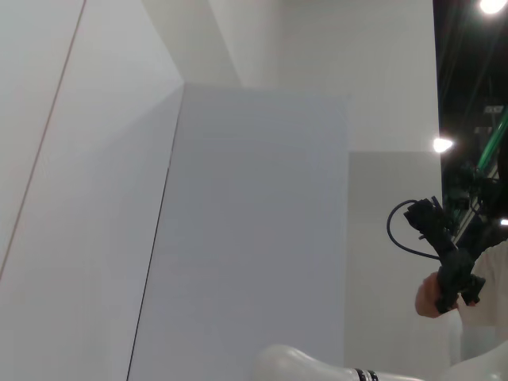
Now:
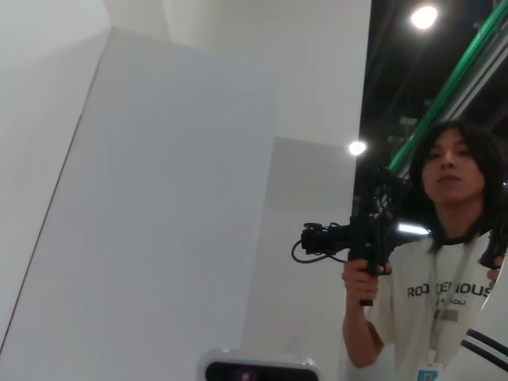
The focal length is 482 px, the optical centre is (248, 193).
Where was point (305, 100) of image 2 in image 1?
[376, 109]
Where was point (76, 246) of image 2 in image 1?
[178, 288]
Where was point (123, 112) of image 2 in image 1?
[204, 158]
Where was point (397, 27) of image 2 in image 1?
[465, 14]
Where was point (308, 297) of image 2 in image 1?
[408, 309]
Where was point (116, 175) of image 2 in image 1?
[205, 217]
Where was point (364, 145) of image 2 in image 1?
[448, 141]
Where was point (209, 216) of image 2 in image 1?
[295, 246]
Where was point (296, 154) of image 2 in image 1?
[375, 165]
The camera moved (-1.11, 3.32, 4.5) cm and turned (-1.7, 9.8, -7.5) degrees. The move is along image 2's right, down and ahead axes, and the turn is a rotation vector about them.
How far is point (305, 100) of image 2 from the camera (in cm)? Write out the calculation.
Same point in image 1: (376, 109)
Lens distortion: small
Without the rotation = (376, 109) rotated by (1.7, -9.8, 7.5) degrees = (302, 109)
Shift in y = 109 - 100 = 9 px, too small to triangulate
Depth: about 214.2 cm
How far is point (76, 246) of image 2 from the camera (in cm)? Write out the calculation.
Same point in image 1: (178, 288)
Lens distortion: small
Without the rotation = (178, 288) rotated by (1.7, -9.8, 7.5) degrees = (80, 261)
Shift in y = 261 - 246 = 15 px
Pixels from centre = 261 - 193 = 68 px
Depth = (focal length * move down - pixels from centre * move ahead) / shift = (482 * 3.32 - 68 * 4.5) / 15 = (1600.24 - 306) / 15 = 1294.24 / 15 = 86.3 cm
